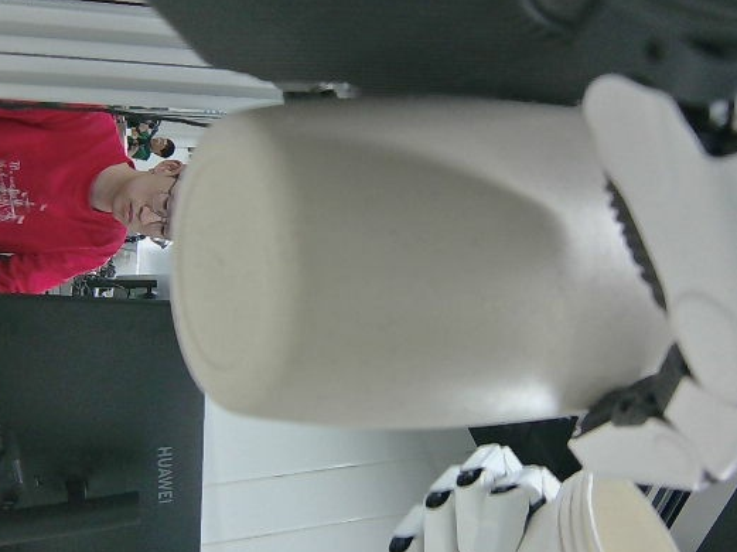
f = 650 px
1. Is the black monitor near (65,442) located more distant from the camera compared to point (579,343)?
yes
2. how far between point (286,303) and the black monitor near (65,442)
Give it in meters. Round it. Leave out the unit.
0.86
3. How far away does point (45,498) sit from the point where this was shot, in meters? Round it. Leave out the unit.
0.89
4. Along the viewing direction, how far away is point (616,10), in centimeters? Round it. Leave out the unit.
7
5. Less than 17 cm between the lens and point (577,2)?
yes
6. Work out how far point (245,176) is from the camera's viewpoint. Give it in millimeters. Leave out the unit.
102
